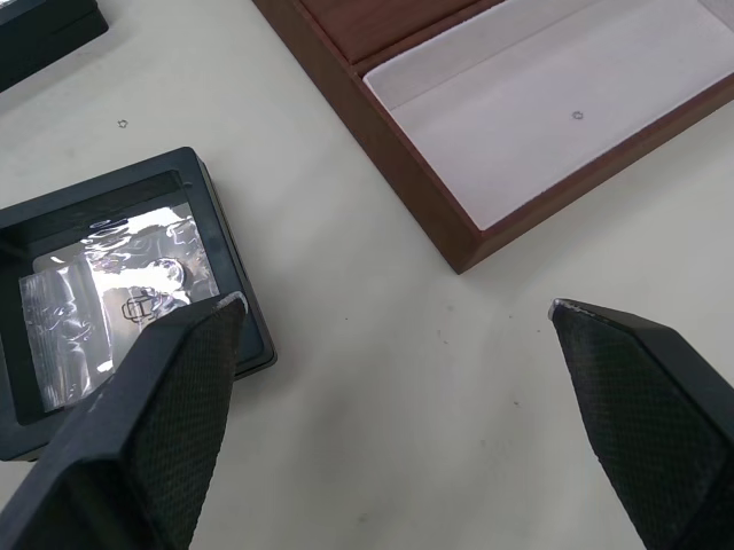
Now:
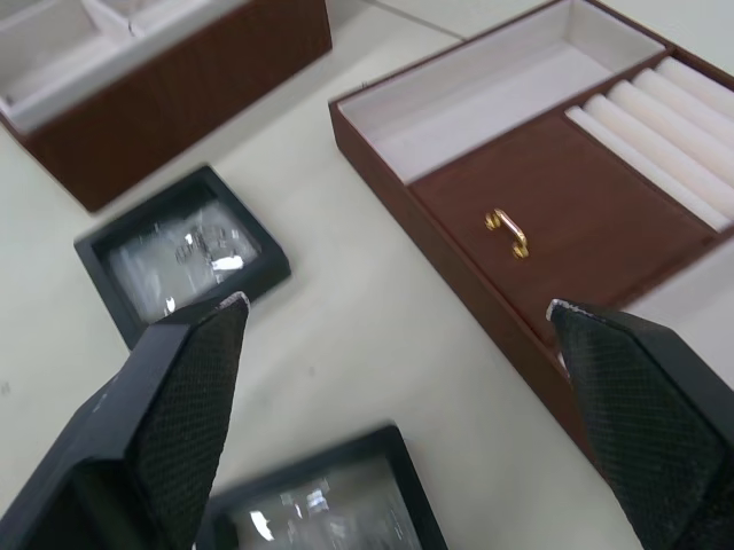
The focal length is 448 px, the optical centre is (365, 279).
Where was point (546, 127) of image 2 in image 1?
out of view
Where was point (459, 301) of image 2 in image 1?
[296, 64]
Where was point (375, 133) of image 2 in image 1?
out of view
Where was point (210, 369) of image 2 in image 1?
on the gripper
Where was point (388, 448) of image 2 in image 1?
[187, 182]
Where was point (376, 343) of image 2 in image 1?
[202, 103]
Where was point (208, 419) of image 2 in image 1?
on the gripper
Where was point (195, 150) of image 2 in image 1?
out of view
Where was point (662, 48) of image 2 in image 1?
out of view
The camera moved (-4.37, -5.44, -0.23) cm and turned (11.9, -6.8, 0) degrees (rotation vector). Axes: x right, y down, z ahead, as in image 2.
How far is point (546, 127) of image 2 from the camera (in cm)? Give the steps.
Match in image 1: out of view, so can't triangulate
Depth ≈ 19.0 cm
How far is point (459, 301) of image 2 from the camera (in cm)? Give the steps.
Match in image 1: (296, 64)
Lens distortion: small
Without the rotation = (296, 64) rotated by (-11.9, 6.8, 0) degrees = (353, 171)
Disparity in y = 171 - 301 = -130 px
Pixels from centre = 171 - 279 = -108 px
Depth = (focal length * move down - pixels from centre * move ahead) / disparity = (448 * (-5.44) - (-108) * (-0.23)) / (-130) = (-2437.12 - 24.84) / (-130) = -2461.96 / (-130) = 18.9 cm
